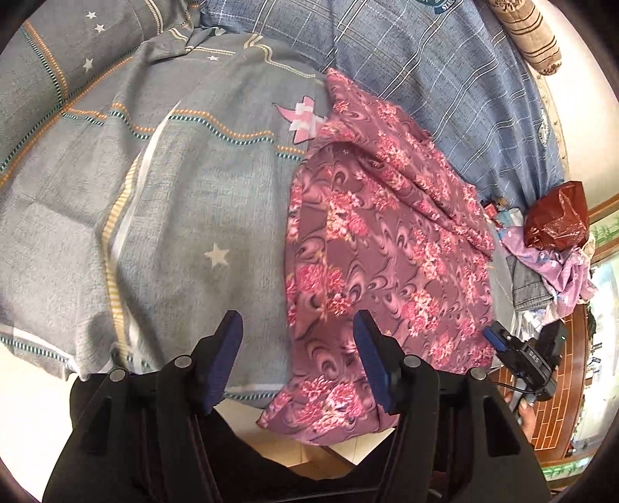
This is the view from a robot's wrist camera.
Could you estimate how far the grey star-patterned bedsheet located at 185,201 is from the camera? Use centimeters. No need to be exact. 15 centimeters
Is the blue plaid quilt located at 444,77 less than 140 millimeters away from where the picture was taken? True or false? False
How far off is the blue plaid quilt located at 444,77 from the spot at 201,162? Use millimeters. 524 millimeters
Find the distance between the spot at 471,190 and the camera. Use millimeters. 403 millimeters
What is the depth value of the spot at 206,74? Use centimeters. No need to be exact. 19 centimeters
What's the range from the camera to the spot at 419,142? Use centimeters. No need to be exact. 37 centimeters
